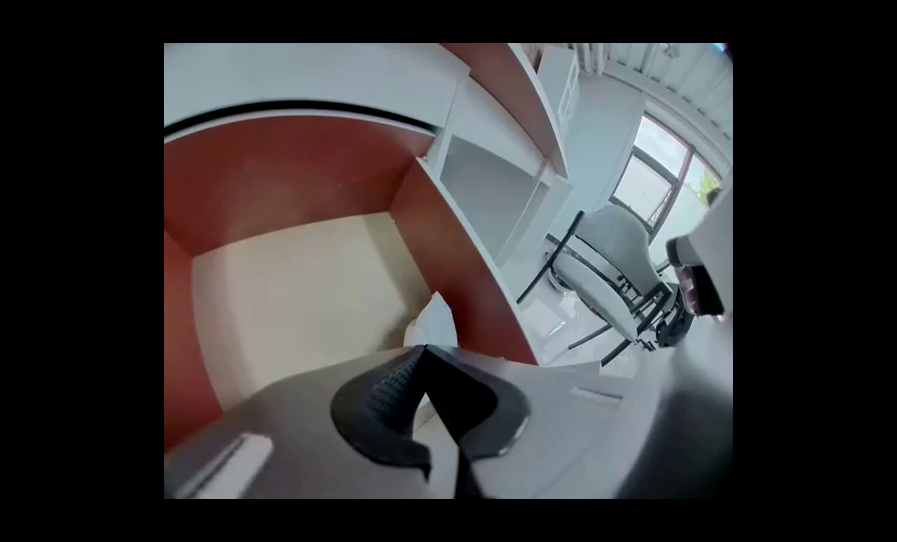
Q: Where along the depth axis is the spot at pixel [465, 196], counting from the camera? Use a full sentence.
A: From where the picture was taken, the spot at pixel [465, 196] is about 27.6in away.
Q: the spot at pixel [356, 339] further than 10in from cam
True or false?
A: false
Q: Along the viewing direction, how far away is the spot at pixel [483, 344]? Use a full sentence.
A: Judging by eye, the spot at pixel [483, 344] is 7.0in from the camera.
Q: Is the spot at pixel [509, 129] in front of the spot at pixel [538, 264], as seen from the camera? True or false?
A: true
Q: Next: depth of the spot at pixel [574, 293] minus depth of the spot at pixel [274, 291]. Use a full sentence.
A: The range offset of the spot at pixel [574, 293] beyond the spot at pixel [274, 291] is 47.5in.
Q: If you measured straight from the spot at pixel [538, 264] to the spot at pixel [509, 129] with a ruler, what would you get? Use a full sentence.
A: Between the spot at pixel [538, 264] and the spot at pixel [509, 129], the distance is 57.5in.
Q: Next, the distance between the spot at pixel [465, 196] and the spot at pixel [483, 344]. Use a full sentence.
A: The direct distance between the spot at pixel [465, 196] and the spot at pixel [483, 344] works out to 26.4in.
